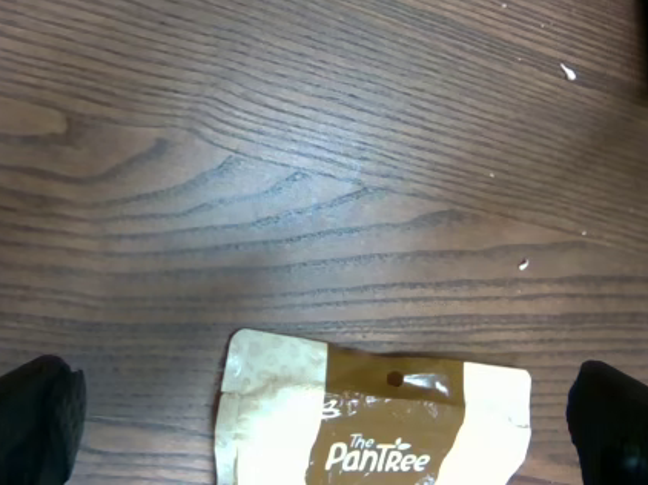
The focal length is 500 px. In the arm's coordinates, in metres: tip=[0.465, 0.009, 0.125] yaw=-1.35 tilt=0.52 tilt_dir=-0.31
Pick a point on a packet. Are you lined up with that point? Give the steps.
Packet: pixel (340, 416)
Where the gripper would land: (228, 282)
Offset right in the picture ≈ 0.047 m
Offset up in the picture ≈ -0.058 m
Picture right, in the arm's axes = (cos(yaw), sin(yaw)) = (cos(-1.35), sin(-1.35)) = (0.219, -0.976)
Picture up, in the arm's axes = (-sin(yaw), cos(yaw)) = (0.976, 0.219)
Move = offset right · picture right + offset up · picture up = 0.047 · (0.219, -0.976) + (-0.058) · (0.976, 0.219) = (-0.046, -0.059) m
Target = tip + move = (0.465, 0.009) + (-0.046, -0.059) = (0.419, -0.050) m
Distance to move = √((-0.046)² + (-0.059)²) = 0.075 m
Lined up (within 0.02 m)? 0.075 ≥ 0.02, so no
